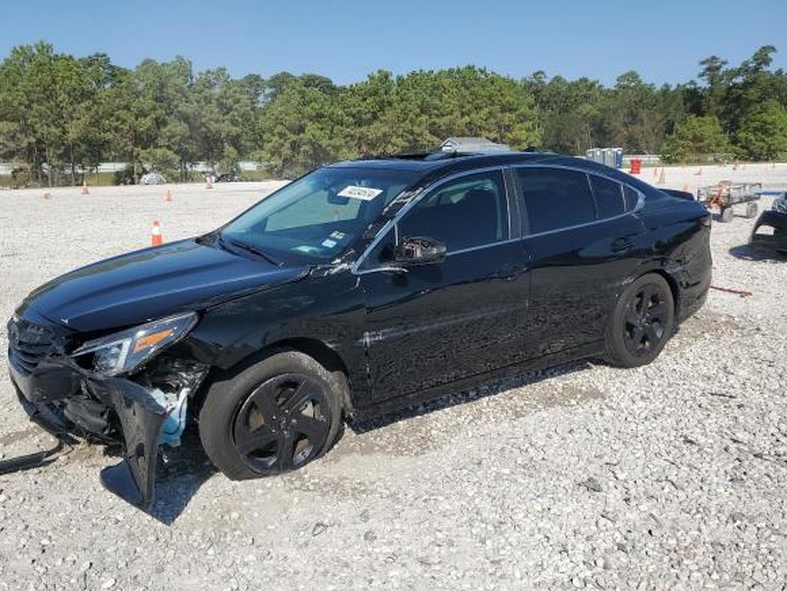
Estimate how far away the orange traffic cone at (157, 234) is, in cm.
943.8
